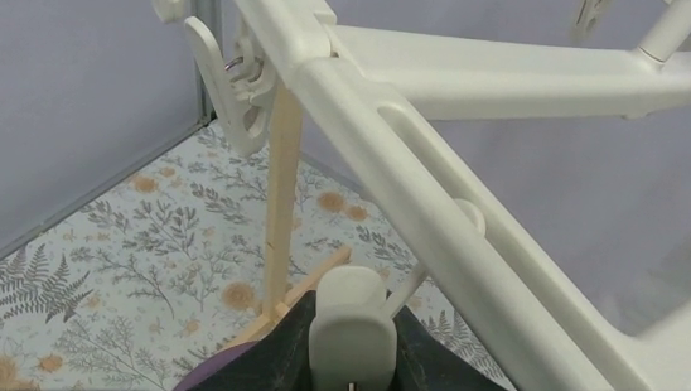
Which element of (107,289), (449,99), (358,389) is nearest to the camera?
(358,389)

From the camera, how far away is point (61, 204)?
72.7 cm

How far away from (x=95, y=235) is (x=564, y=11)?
1.928 feet

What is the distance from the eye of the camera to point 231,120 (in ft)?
0.619

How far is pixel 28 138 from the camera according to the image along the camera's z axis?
25.79 inches

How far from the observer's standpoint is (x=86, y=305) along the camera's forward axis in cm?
61.2

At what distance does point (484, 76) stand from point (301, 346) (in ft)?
0.334

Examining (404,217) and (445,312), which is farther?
(445,312)

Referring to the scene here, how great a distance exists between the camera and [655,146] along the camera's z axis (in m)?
0.548

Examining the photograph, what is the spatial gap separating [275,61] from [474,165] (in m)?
0.581

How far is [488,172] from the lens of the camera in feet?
2.237

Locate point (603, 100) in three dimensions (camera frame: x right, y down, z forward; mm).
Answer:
(98, -36, 209)

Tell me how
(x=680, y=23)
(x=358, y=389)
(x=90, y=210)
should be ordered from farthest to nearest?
1. (x=90, y=210)
2. (x=680, y=23)
3. (x=358, y=389)

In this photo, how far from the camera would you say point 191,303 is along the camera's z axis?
0.634 m

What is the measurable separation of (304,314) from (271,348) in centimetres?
2.1

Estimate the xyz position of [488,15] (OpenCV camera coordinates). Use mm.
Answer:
(147, -184, 573)

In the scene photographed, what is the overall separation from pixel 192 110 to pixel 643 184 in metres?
0.651

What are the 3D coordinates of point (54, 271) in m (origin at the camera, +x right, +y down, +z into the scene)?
(-0.342, 0.090, 0.637)

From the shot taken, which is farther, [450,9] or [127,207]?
[127,207]

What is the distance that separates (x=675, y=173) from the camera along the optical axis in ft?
1.799

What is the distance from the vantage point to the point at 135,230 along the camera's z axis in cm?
69.5

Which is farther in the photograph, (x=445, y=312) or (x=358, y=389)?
(x=445, y=312)

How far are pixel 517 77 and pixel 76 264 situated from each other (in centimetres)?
61.6
